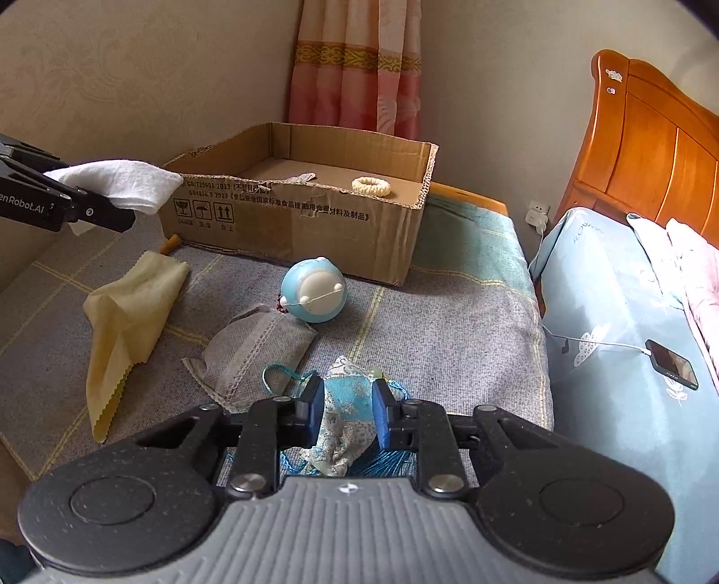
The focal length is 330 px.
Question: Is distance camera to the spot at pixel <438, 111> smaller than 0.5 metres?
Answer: no

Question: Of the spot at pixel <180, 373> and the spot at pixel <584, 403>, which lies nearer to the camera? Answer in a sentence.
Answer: The spot at pixel <180, 373> is the nearer one.

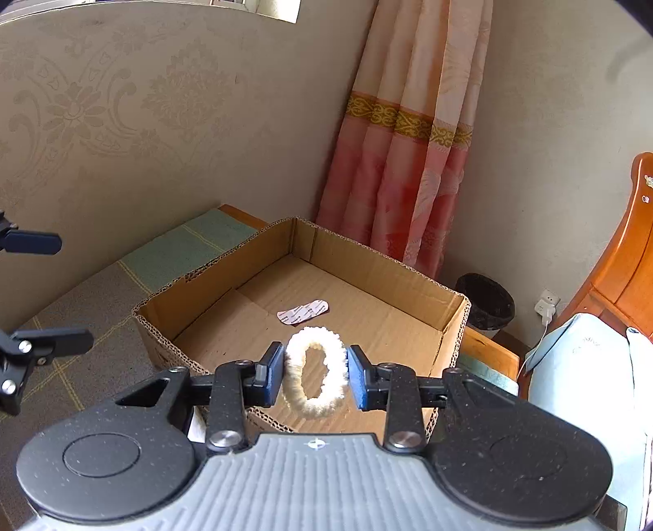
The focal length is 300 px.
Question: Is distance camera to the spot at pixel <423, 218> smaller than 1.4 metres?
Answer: yes

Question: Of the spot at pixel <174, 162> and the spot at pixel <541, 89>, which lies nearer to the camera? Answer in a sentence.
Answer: The spot at pixel <174, 162> is the nearer one.

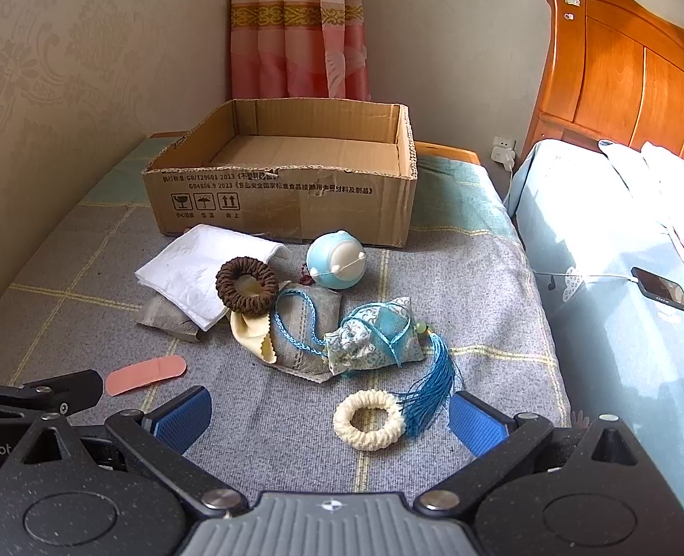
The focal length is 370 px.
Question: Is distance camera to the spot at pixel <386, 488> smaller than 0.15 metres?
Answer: no

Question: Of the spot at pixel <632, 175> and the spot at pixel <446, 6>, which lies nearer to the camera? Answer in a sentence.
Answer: The spot at pixel <632, 175> is the nearer one.

